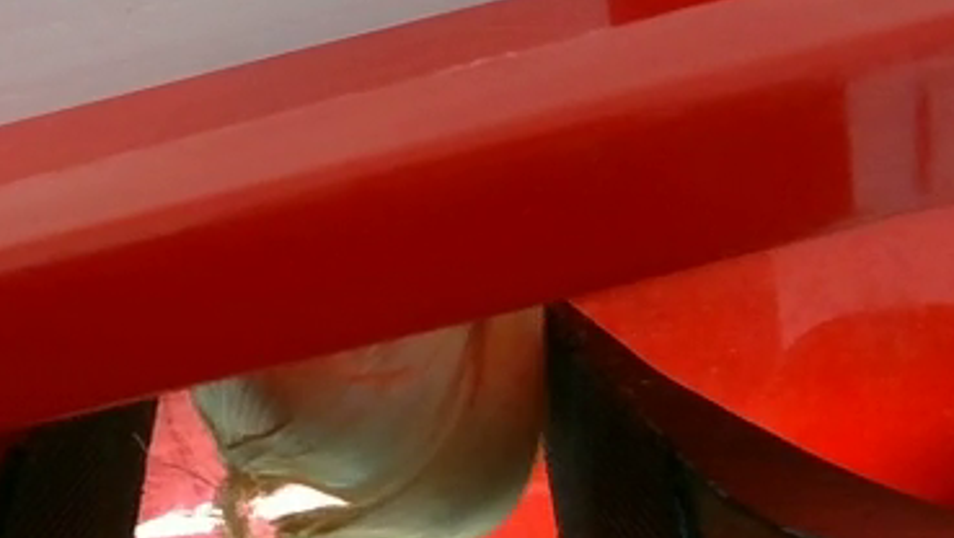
garlic bulb visible? Yes or no? yes
